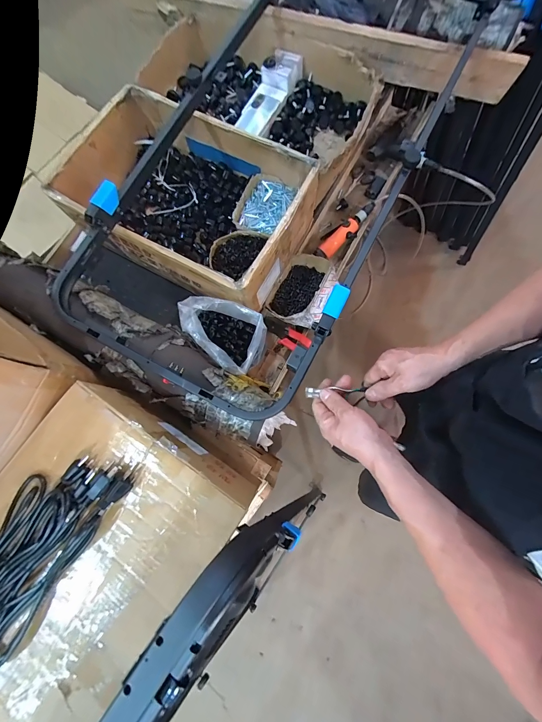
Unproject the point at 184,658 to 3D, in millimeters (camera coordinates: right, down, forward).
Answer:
(-84, 291, 300)

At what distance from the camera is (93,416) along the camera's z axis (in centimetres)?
48.5

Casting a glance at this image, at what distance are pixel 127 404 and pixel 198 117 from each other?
67.9 cm

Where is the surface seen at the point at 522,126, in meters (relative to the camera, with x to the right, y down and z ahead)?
(0.748, -0.697, 0.914)

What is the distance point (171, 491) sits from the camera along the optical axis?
0.450 meters

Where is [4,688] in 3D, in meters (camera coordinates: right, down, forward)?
(-0.355, 0.437, 0.410)

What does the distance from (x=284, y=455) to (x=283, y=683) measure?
82.8cm

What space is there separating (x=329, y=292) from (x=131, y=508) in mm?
572

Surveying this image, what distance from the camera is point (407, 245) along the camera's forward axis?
4.975 ft

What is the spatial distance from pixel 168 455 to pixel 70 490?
14.6 centimetres

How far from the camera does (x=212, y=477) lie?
1.530ft

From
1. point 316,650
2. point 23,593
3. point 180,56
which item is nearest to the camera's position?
point 23,593

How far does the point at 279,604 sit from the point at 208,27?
6.475 ft

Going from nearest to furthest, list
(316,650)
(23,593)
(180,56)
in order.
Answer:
(23,593), (180,56), (316,650)

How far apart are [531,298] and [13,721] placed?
0.853 meters

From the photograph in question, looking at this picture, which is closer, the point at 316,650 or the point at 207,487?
the point at 207,487

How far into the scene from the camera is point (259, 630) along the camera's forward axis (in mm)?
1186

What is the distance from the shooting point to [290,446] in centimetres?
132.9

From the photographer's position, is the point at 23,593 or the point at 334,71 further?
the point at 334,71

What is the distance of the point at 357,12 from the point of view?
770mm

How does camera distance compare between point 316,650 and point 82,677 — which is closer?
point 82,677

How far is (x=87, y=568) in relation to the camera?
436 mm

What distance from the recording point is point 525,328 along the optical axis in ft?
1.316
